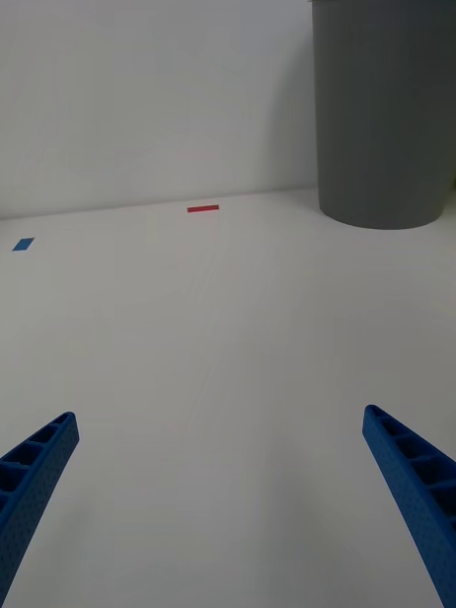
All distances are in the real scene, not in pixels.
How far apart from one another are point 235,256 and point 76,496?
297 millimetres

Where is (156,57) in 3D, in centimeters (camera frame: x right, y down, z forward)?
(-9.1, -31.5, 49.5)

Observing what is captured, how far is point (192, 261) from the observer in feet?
1.43

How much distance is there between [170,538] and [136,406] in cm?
9.2

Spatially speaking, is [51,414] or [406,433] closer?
[406,433]

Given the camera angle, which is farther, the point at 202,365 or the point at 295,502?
the point at 202,365

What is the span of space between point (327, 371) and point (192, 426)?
0.10m

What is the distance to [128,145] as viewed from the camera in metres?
0.55

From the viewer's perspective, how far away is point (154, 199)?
23.73 inches

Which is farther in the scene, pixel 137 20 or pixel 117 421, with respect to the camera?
pixel 137 20

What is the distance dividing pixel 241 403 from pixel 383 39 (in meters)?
0.35

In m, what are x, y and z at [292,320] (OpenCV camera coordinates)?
(0.055, 0.014, 0.333)

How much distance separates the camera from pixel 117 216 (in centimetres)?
57.0

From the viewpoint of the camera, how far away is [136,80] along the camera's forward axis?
50.6 centimetres

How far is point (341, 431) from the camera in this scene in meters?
0.24

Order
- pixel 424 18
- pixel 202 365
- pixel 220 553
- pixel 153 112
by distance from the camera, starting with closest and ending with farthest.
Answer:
pixel 220 553 → pixel 202 365 → pixel 424 18 → pixel 153 112

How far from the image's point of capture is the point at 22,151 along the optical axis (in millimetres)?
544

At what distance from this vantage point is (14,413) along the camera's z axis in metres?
0.26

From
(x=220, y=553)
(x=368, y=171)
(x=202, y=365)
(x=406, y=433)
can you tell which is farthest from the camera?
(x=368, y=171)

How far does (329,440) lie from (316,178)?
474mm

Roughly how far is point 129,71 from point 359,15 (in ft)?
0.95

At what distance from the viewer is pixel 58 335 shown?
13.23 inches

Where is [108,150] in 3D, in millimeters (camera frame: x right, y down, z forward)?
(-171, -219, 553)
